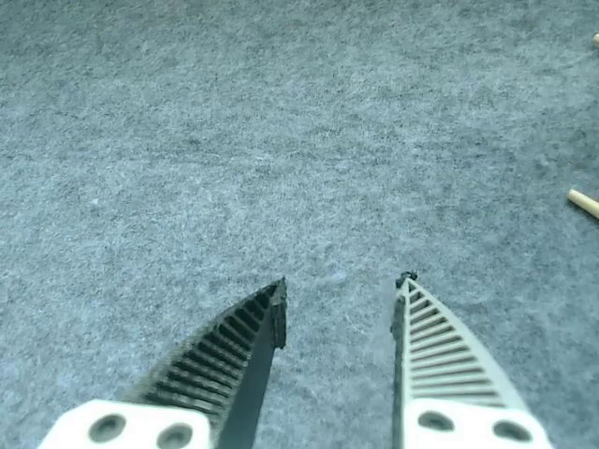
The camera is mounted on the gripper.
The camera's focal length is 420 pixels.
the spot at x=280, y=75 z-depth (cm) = 22.8
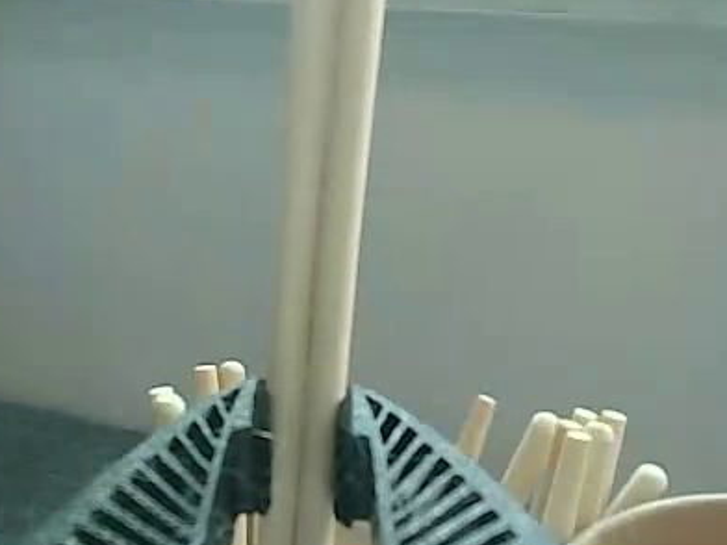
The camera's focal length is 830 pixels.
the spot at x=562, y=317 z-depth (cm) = 38.6
